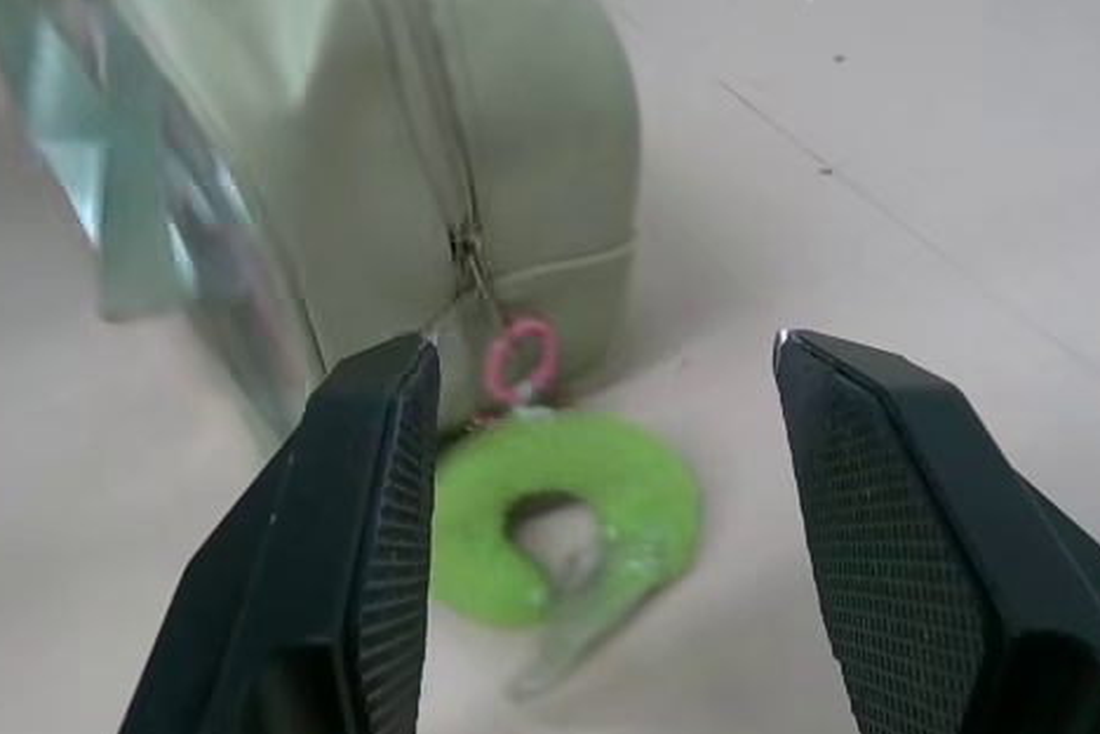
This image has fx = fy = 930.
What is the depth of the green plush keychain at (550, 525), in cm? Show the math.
True size ≈ 5.8 cm
Edge pixels: (470, 433), (629, 615)
Apparent size = √((629 - 470)² + (615 - 433)²) = 242 px
Distance from the camera = focal length × true size / apparent size = 930 × 5.8 / 242 = 22.3 cm
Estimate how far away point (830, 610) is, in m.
0.09
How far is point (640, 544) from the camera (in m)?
0.23
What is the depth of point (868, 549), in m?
0.08
